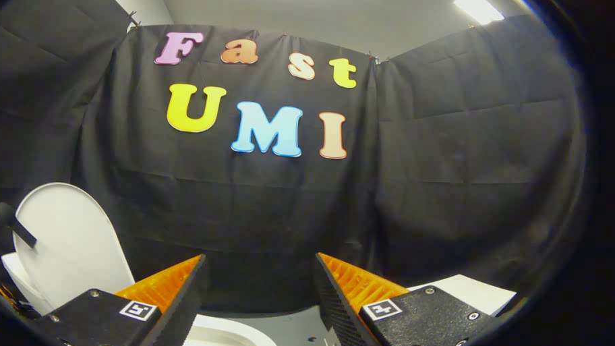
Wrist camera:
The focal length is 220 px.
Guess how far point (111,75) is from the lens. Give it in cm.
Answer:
around 76.6 centimetres
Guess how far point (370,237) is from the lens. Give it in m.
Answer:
around 1.133 metres
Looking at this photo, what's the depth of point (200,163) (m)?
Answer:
around 0.969 metres
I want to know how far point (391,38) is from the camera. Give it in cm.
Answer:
around 159.9 centimetres
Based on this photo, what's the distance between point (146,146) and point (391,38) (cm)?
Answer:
around 220.4 centimetres
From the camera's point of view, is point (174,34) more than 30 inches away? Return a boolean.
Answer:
true
